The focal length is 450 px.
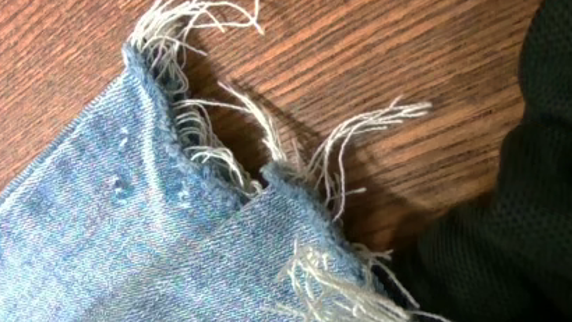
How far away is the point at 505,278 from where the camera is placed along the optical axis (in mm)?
69

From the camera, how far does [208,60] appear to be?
4.03 inches

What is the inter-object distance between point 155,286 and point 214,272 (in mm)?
18

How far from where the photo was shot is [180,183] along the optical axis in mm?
104

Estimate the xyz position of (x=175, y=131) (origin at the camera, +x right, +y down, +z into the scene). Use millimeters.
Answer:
(-24, -6, 103)

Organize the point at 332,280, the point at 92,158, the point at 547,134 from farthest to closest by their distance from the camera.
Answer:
1. the point at 92,158
2. the point at 332,280
3. the point at 547,134

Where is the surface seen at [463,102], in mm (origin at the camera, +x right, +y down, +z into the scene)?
(33, -11, 81)

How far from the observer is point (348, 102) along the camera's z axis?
0.295ft

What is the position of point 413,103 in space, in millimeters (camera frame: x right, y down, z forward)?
(24, -11, 84)

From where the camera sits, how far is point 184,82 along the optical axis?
105 millimetres

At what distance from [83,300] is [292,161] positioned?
2.82 inches

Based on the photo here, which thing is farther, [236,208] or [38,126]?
[38,126]

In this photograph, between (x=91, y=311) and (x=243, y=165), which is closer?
(x=243, y=165)

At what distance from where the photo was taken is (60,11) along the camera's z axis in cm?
11.8

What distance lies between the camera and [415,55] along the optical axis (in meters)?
0.083

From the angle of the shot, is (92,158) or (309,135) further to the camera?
(92,158)

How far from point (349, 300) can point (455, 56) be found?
49 millimetres

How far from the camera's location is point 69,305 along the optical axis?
0.127 meters

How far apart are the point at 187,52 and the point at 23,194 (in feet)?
0.206

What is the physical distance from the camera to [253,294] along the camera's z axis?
99 mm

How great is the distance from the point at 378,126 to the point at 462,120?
0.63 inches

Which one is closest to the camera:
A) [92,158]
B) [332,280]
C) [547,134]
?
[547,134]

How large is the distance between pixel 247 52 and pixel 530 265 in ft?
0.224
